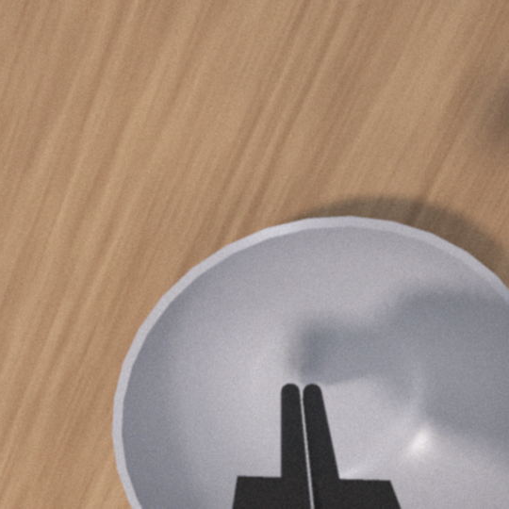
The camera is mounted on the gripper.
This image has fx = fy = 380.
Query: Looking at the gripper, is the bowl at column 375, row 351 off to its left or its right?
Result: Going by the photo, right.
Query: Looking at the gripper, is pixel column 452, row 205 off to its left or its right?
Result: Going by the photo, right.
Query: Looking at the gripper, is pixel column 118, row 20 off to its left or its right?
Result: Going by the photo, left.
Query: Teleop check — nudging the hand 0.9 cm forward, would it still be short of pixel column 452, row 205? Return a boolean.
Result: true
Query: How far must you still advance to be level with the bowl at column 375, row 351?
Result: I'd say 15 mm.
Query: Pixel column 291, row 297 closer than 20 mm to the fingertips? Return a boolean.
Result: false
